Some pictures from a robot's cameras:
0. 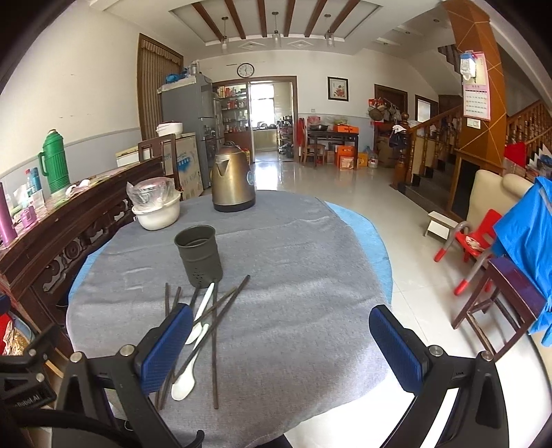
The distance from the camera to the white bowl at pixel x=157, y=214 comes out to 0.6 m.
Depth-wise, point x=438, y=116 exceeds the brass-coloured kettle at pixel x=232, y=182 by 1.4 m.
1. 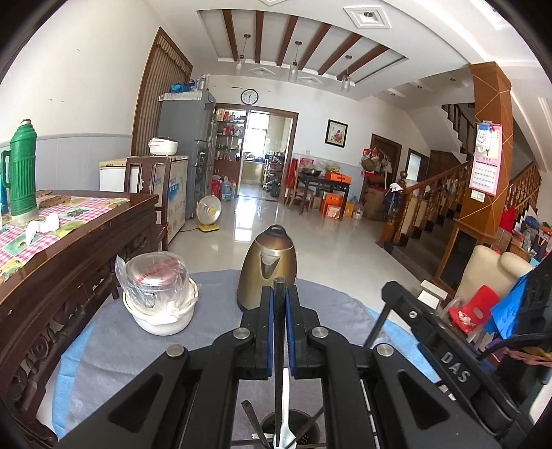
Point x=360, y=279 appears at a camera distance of 2.0 m.
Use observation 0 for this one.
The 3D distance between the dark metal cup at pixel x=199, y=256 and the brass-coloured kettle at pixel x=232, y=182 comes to 0.4 m.
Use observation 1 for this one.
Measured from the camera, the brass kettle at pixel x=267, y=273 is 0.5 m away.
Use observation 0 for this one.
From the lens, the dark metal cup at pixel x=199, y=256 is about 0.4 m away.
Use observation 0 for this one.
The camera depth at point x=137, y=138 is 2.0 m.
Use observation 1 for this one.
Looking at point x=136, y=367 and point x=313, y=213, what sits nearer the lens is point x=136, y=367.
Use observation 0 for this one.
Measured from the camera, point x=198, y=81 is 2.2 m away.
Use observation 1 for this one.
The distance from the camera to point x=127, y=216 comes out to 0.6 m.
